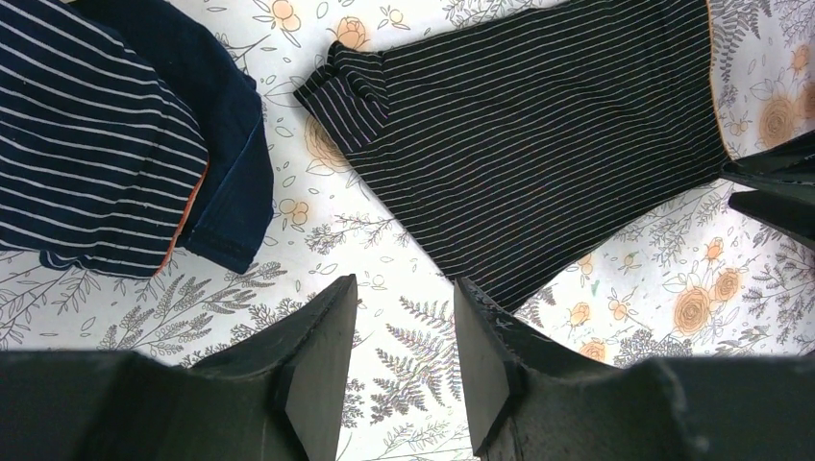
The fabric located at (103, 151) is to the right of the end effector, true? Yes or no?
No

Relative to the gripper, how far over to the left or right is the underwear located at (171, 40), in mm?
Left 107 millimeters

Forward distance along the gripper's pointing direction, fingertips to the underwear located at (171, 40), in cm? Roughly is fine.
11 centimeters

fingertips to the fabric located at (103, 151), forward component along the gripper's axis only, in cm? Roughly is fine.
4 centimeters

